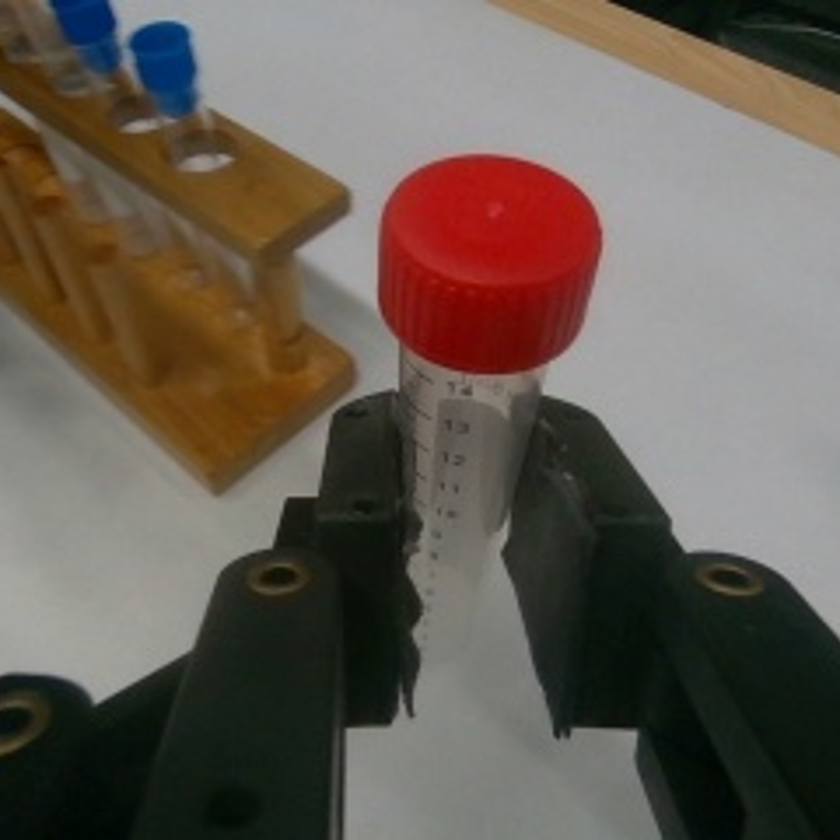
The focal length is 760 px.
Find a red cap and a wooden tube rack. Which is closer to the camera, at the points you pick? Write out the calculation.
Red cap: at (491, 229), depth ≈ 5.6 cm
Wooden tube rack: at (176, 323), depth ≈ 27.8 cm
Compare the depths: 5.6 < 27.8
Answer: red cap
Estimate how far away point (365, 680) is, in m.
0.079
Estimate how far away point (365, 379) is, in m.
0.283
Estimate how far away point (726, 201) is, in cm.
34.9
